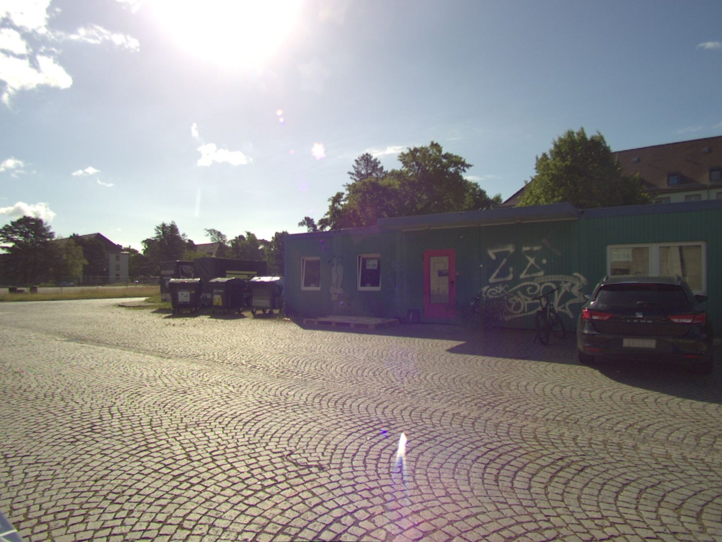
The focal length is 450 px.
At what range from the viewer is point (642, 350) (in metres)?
6.53

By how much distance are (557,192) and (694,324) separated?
32.1 m

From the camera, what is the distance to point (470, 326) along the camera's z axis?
12.9 metres

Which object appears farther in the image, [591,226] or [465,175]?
[465,175]

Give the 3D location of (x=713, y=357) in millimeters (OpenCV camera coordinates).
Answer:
(4546, 1094, 6189)

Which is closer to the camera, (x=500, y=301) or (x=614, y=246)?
(x=614, y=246)

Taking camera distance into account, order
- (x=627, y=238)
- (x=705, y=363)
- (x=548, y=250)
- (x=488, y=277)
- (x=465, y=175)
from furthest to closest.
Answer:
(x=465, y=175) > (x=488, y=277) > (x=548, y=250) > (x=627, y=238) > (x=705, y=363)

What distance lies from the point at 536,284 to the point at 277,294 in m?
9.46

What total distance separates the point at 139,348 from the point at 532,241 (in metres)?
10.2

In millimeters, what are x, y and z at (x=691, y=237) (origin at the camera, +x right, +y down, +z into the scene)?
(7219, -719, 10433)

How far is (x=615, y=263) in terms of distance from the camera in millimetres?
11263

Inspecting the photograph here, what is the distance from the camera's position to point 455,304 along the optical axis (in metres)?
13.2

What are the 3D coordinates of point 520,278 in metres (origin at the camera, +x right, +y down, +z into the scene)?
(4.19, 0.20, 12.30)

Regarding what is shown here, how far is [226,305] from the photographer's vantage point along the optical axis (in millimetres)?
17466

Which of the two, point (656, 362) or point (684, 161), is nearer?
point (656, 362)

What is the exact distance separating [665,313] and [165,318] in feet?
56.1

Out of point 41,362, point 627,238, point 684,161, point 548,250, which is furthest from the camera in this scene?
point 684,161

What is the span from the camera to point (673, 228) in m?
10.6

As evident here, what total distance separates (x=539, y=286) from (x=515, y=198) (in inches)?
2473

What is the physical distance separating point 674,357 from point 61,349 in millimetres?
11894

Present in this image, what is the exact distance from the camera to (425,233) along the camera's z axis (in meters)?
13.7

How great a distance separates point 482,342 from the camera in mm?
10568

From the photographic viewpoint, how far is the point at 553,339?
9.81 metres
